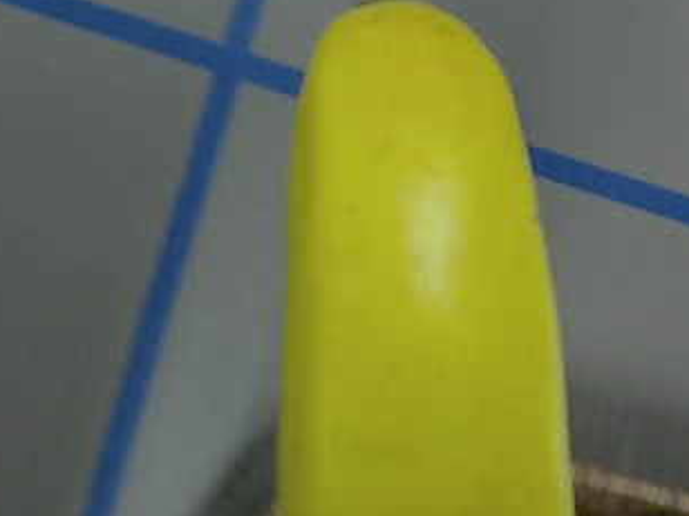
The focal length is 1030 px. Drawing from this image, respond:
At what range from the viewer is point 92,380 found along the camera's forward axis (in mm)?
366

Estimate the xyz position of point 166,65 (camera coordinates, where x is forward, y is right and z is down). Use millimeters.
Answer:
(364, -64, -69)

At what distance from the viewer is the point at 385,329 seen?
0.406ft

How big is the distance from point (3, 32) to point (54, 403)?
0.132m

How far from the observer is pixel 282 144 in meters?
0.367

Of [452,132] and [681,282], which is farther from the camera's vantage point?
[681,282]

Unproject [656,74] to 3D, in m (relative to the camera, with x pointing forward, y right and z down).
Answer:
(0.374, 0.114, -0.067)

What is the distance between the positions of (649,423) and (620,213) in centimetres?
7.5

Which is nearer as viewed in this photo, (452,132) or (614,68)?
(452,132)

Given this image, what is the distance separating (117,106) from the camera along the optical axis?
14.29 inches

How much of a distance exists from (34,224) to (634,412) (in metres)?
0.223

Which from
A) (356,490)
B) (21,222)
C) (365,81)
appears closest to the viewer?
(356,490)

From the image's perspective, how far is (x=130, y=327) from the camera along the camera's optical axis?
0.366 meters

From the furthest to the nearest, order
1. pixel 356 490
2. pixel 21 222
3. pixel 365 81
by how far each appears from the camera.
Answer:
1. pixel 21 222
2. pixel 365 81
3. pixel 356 490

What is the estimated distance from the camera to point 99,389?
0.366 m

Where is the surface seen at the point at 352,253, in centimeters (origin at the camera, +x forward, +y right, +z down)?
(12.9, 0.1, -0.1)

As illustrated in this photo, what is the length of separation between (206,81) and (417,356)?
26.1 centimetres

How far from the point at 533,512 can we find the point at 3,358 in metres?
0.279

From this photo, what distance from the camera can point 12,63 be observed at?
0.360m

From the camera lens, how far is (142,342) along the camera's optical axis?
366mm

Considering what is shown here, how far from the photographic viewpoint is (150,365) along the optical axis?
1.204 ft

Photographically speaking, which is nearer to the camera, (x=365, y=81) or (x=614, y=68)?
(x=365, y=81)
